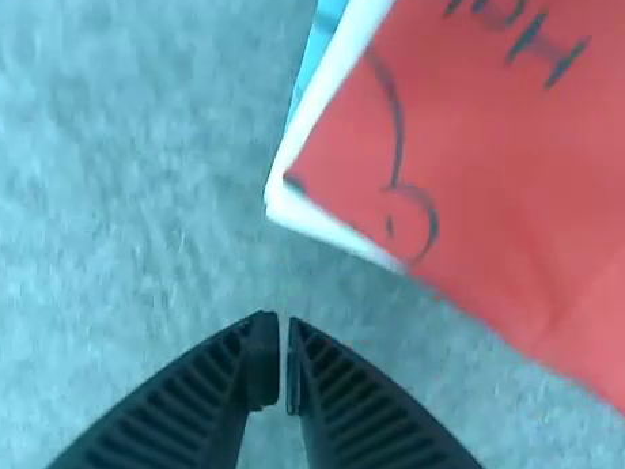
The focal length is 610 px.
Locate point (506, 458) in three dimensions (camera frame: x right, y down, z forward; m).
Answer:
(0.079, 0.092, 0.251)

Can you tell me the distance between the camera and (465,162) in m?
0.182

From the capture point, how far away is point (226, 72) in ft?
0.698

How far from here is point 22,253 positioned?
0.236m

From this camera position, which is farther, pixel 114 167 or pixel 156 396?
pixel 114 167

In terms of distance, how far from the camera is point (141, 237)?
231 millimetres

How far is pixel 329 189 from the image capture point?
194mm

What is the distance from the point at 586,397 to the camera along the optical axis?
24.9 centimetres

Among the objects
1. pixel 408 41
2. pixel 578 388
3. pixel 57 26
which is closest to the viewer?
pixel 408 41

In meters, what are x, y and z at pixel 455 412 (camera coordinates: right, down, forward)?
(0.058, 0.072, 0.247)

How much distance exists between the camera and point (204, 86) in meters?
0.215

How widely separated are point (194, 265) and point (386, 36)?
11.2cm

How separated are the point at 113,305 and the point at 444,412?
0.138m

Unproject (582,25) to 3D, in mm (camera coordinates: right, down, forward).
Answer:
(72, -56, 163)

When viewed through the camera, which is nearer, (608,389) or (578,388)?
(608,389)

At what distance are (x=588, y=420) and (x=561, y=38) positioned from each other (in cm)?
16.2

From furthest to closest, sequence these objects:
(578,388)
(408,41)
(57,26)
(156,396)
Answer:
(578,388)
(57,26)
(408,41)
(156,396)

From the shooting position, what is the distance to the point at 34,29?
8.23 inches

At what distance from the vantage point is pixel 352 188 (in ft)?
0.629

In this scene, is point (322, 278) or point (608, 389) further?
point (322, 278)

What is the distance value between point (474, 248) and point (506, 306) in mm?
22

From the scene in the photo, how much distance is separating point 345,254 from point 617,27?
0.117 meters

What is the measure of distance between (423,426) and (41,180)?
0.594ft
